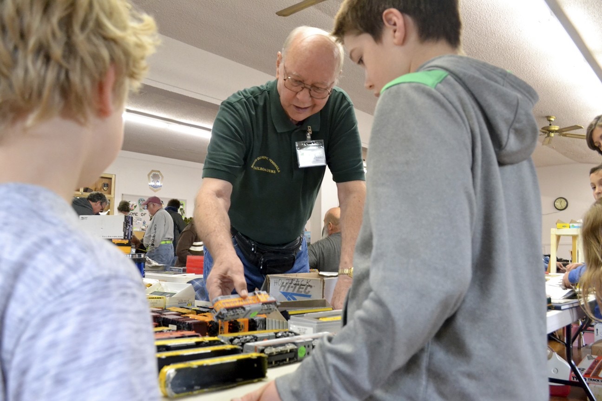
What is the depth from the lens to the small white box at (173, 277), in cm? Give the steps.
Edge pixels: (145, 274), (201, 278)
True span parallel to the image plane: about 32.7 cm
Span in the image = sqrt((201 - 145)^2 + (278 - 274)^2) = 56 px
Focal length: about 480 px
Distance from the camera = focal length * true span / span in the image = 480 * 32.7 / 56 = 280.3 cm
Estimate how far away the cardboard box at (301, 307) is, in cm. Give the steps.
Edge pixels: (277, 308), (330, 304)
True span parallel to the image plane: about 15.5 cm
Span in the image = sqrt((330 - 277)^2 + (308 - 304)^2) = 53 px
Distance from the camera = focal length * true span / span in the image = 480 * 15.5 / 53 = 140.4 cm
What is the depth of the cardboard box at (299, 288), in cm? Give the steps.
Edge pixels: (262, 286), (335, 287)
True span parallel to the image plane: about 25.6 cm
Span in the image = sqrt((335 - 262)^2 + (287 - 286)^2) = 73 px
Distance from the camera = focal length * true span / span in the image = 480 * 25.6 / 73 = 168.3 cm
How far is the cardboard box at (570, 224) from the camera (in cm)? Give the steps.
Edge pixels: (555, 224), (581, 224)
True span parallel to the image plane: about 34.2 cm
Span in the image = 581 - 555 = 26 px
Distance from the camera = focal length * true span / span in the image = 480 * 34.2 / 26 = 631.4 cm
